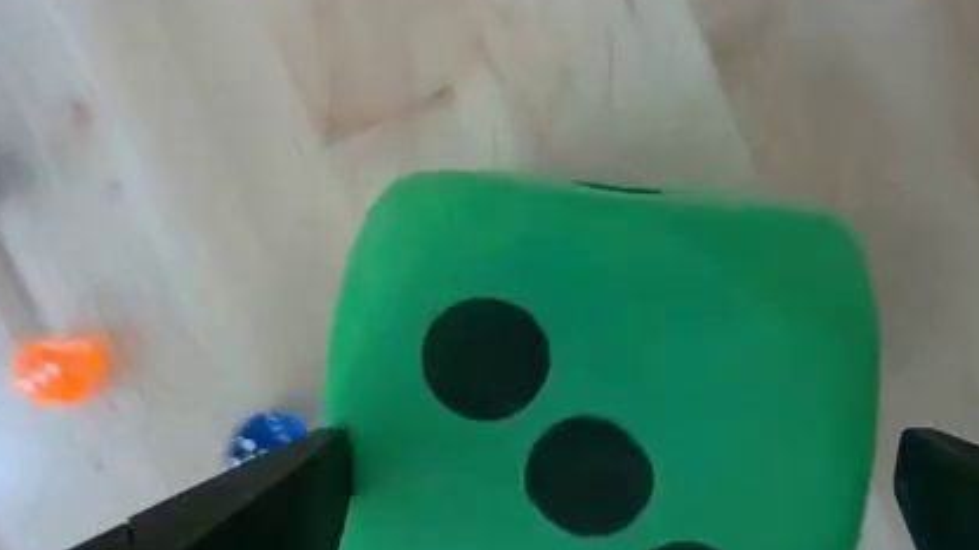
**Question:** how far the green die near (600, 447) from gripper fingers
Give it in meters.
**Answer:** 0.008 meters.

